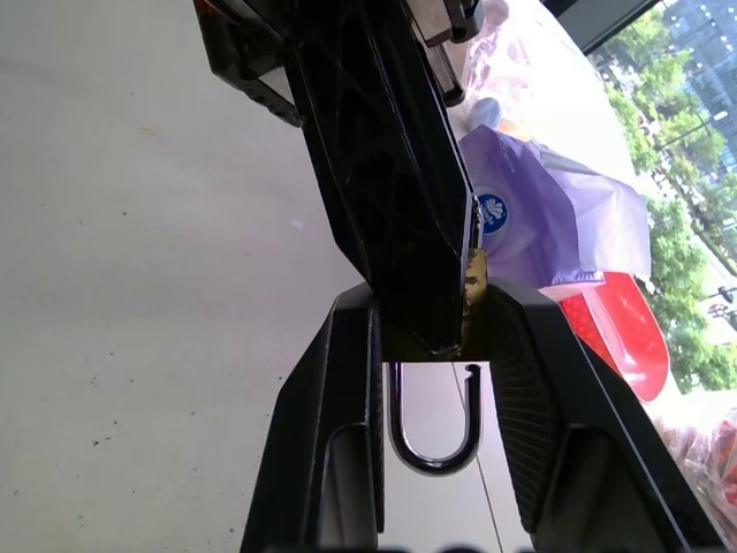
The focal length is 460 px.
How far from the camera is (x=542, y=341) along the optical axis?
0.069 meters

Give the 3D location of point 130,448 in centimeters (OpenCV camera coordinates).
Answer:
(-7.6, 5.6, 14.6)

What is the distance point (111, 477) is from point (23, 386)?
0.038m

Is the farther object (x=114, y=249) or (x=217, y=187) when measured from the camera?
(x=217, y=187)

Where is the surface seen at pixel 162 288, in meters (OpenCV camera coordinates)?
(-0.078, 0.005, 0.176)

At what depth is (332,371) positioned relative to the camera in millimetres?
68

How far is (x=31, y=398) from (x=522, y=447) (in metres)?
0.141

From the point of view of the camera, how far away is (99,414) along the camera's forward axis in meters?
0.144

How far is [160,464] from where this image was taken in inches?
5.89

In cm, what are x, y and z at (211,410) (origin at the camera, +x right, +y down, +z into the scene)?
(-5.7, 5.0, 16.9)

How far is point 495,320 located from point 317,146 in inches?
1.91

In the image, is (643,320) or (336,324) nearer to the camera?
(336,324)

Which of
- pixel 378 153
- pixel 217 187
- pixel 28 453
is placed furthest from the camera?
pixel 217 187

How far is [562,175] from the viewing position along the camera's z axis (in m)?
0.272

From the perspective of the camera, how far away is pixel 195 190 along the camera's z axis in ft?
0.674

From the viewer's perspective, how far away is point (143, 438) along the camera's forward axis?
0.491ft

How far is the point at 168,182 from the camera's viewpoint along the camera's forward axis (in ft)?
0.651

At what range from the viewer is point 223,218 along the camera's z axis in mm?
209

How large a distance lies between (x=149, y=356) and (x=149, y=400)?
0.015m

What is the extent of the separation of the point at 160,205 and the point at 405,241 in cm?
14.2

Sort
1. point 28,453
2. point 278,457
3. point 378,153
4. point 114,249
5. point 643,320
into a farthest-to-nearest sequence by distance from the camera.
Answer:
point 643,320 > point 114,249 > point 28,453 > point 378,153 > point 278,457

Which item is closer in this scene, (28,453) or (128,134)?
(28,453)

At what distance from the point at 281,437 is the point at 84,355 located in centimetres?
11.9
